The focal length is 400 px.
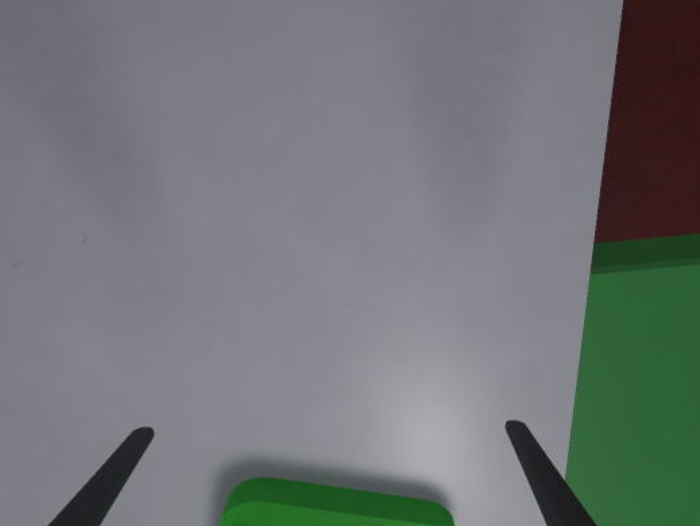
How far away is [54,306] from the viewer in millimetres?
171

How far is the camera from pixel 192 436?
19.6 cm

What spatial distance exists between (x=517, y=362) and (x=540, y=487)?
7.6 cm

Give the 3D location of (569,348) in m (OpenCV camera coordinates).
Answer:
(0.096, 0.037, 0.170)

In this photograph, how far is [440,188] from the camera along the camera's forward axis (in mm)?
145

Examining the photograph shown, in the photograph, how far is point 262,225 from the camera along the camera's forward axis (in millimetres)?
154

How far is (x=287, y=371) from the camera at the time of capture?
180 mm

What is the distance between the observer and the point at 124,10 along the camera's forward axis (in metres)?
0.13

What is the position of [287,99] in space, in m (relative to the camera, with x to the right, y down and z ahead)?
(-0.021, -0.057, 0.136)

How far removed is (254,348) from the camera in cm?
17.6

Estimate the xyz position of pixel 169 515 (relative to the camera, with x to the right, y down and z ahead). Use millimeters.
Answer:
(-91, 128, 217)

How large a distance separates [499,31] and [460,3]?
16 mm

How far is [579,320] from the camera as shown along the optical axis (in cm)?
16.4

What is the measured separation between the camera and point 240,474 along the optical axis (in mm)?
204
